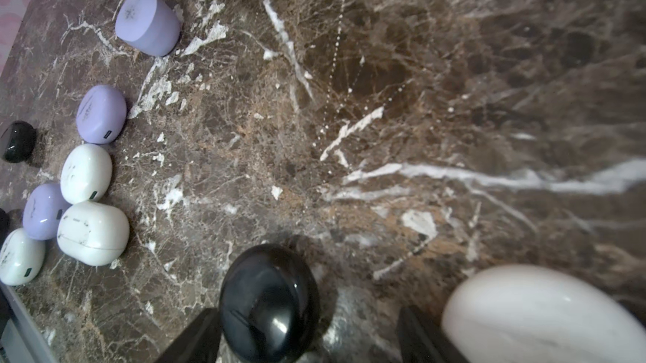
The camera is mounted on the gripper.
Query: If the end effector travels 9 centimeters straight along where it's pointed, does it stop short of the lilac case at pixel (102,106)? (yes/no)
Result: Yes.
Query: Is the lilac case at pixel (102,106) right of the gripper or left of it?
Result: Left.
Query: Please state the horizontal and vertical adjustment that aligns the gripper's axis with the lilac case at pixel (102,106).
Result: Left: 16.9 centimeters and up: 4.7 centimeters.
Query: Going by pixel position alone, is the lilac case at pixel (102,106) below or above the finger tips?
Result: Above.
